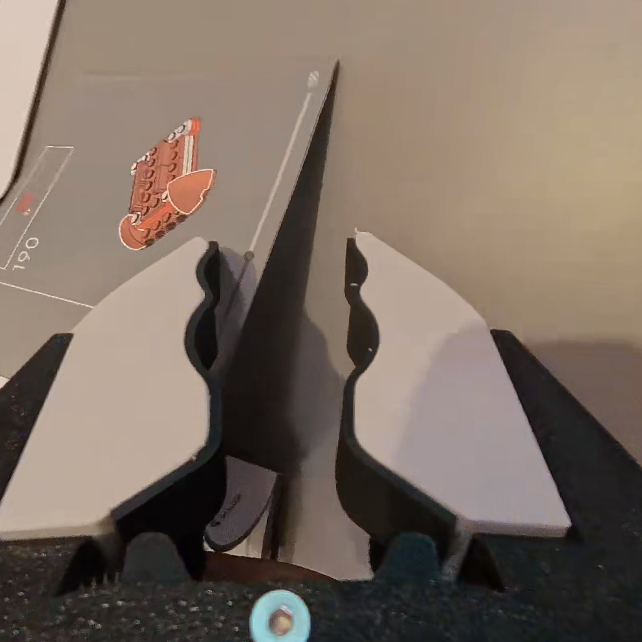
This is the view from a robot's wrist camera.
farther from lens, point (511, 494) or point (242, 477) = point (242, 477)
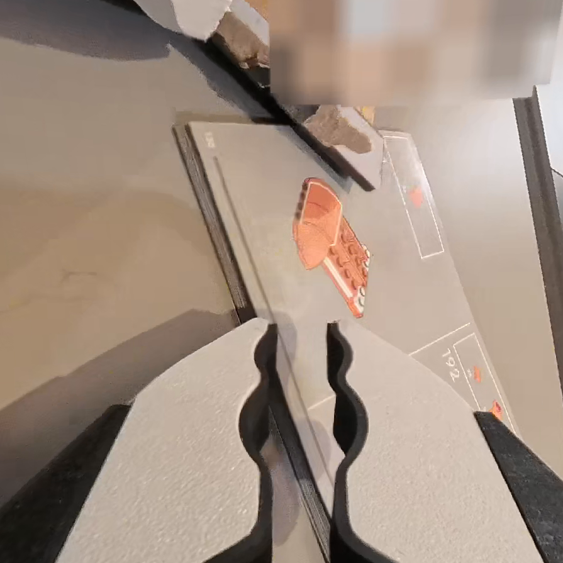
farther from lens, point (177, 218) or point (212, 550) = point (177, 218)
